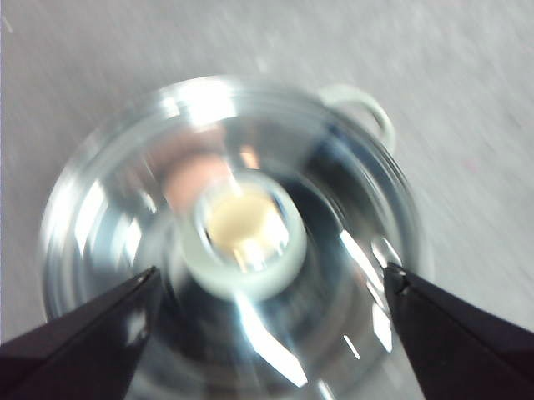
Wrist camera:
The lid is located 0.092 m from the end effector's fingertips.
